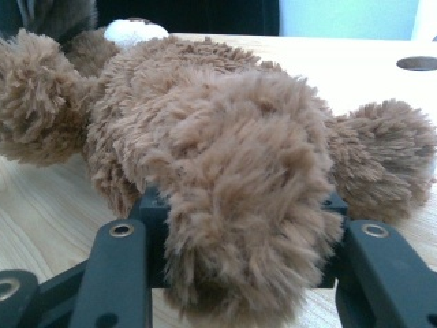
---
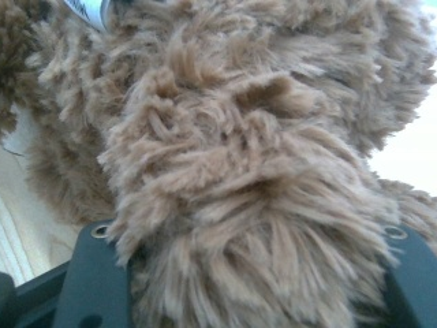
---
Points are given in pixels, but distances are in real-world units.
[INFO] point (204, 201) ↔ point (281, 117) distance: 0.028 m
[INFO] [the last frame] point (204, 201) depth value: 0.066 m
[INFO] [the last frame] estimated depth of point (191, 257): 0.063 m
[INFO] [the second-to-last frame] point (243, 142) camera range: 0.081 m
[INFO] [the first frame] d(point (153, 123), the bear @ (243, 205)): 0.041 m
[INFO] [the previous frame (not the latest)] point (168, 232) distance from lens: 0.076 m
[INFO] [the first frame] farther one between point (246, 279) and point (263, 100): Point (263, 100)
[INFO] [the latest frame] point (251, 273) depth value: 0.061 m
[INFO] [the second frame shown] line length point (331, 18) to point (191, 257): 0.068 m
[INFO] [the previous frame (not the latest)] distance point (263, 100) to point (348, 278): 0.053 m
